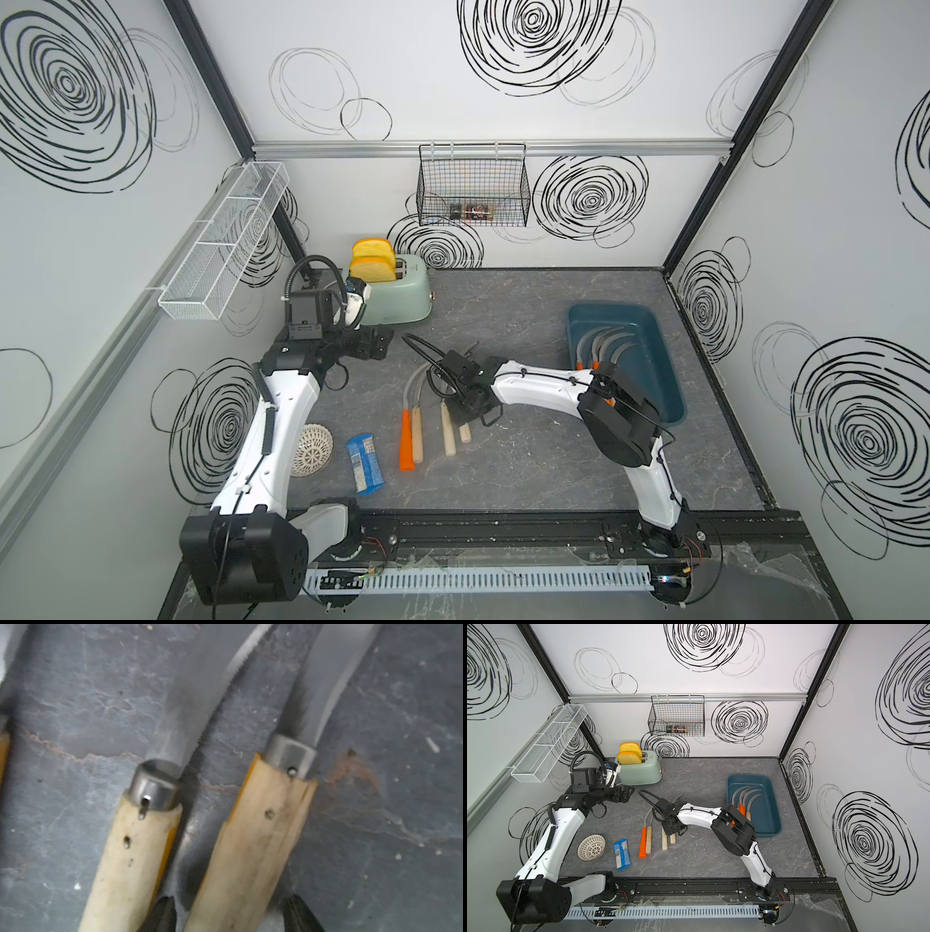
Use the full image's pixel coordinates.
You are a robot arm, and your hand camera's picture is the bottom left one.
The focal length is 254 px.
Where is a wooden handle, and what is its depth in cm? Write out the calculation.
Position in the image: (258, 837)
Opposite edges: (207, 869), (270, 897)
Apparent span = sqrt((270 - 207)**2 + (897 - 869)**2) = 69 px
Actual span ~ 2.1 cm
Distance from the camera = focal length * actual span / apparent span = 254 * 2.1 / 69 = 7.7 cm
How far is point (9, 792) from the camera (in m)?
0.10
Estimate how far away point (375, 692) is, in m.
0.08
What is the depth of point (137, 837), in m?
0.08
